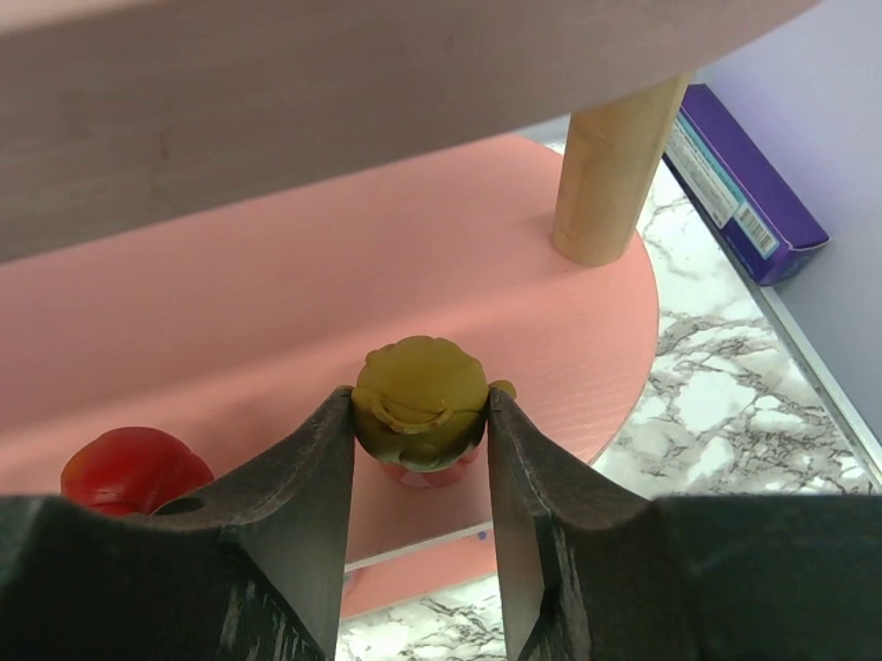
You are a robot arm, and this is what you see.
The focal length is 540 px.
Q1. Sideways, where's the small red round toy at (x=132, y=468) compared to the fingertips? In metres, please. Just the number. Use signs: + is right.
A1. -0.069

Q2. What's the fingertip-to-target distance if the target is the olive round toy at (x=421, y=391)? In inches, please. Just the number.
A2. 0.5

